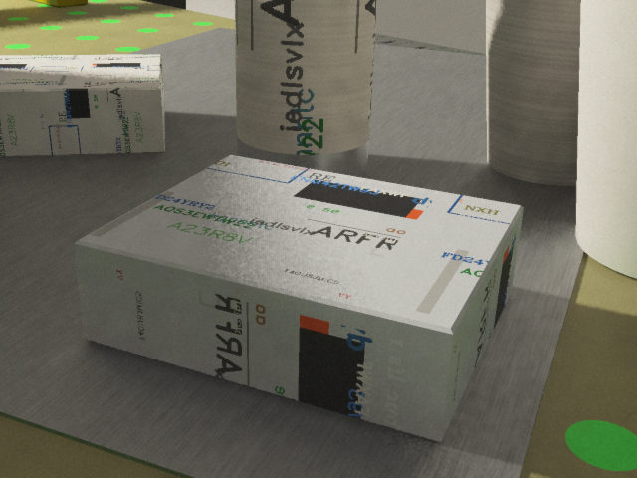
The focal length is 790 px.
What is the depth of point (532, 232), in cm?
27.0
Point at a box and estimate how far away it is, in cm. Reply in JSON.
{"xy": [308, 287], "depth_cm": 16.9}
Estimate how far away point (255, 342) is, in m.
0.176
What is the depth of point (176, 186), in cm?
22.2
